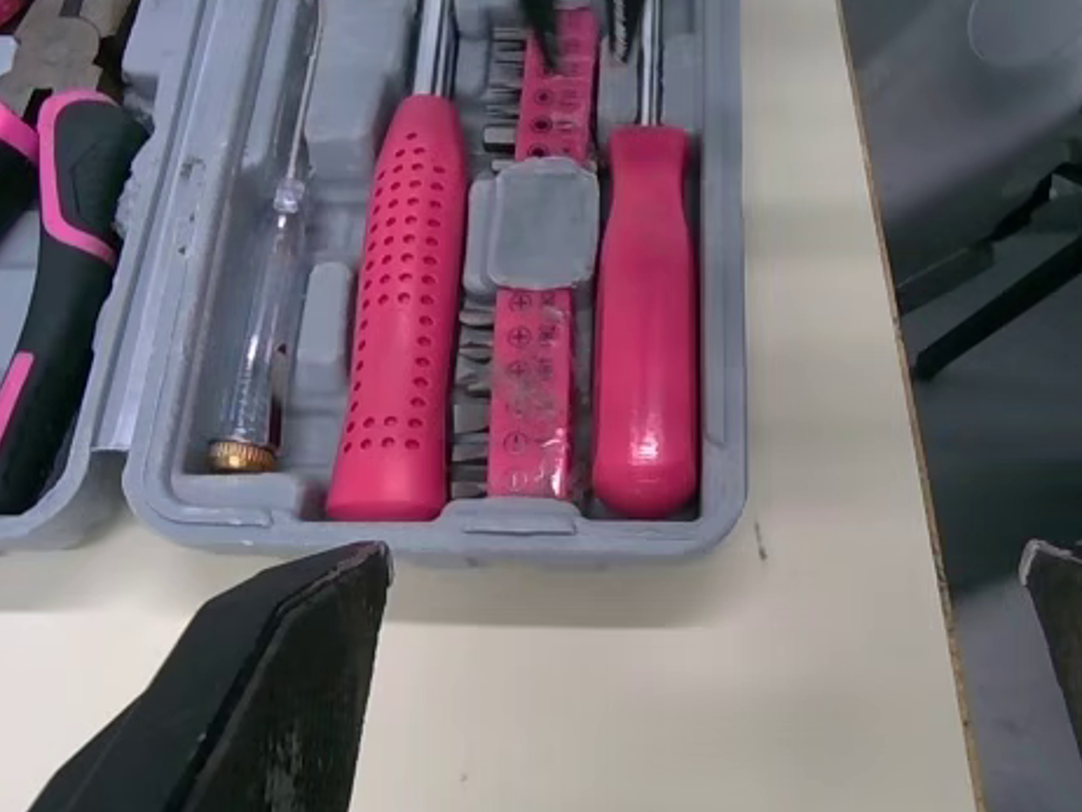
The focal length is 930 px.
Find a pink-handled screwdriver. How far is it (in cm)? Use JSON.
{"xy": [396, 438], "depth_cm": 18.0}
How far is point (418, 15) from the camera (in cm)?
22.3
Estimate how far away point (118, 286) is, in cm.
19.0
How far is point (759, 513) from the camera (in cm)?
19.7
